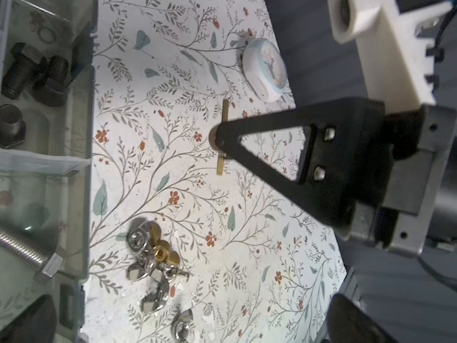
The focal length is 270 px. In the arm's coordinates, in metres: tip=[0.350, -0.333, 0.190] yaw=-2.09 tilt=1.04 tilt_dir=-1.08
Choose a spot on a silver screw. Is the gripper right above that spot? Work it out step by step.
Silver screw: pixel (24, 250)
Going straight down, the gripper lands at: (48, 286)
Gap right in the image: about -0.019 m
Gap up in the image: about 0.024 m
Image right, in the arm's axes = (cos(yaw), sin(yaw)) = (cos(-2.09), sin(-2.09)) = (-0.496, -0.868)
Image up, in the arm's axes = (-sin(yaw), cos(yaw)) = (0.868, -0.496)
Move = gap right * image right + gap up * image up = -0.019 * (-0.496, -0.868) + 0.024 * (0.868, -0.496) = (0.030, 0.005) m
Goal = tip + move = (0.350, -0.333) + (0.030, 0.005) = (0.380, -0.328) m
Length of the move = sqrt(0.030^2 + 0.005^2) = 0.030 m
Lined up (within 0.02 m)? 0.030 >= 0.02, so no
